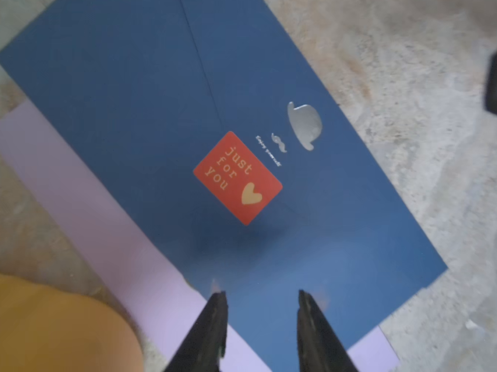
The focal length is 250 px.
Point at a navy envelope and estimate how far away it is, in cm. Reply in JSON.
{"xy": [158, 60], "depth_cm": 11.5}
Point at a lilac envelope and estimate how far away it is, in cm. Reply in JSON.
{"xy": [163, 303], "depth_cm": 13.2}
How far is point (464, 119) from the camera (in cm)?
12.6
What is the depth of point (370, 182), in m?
0.128
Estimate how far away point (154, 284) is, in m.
0.131
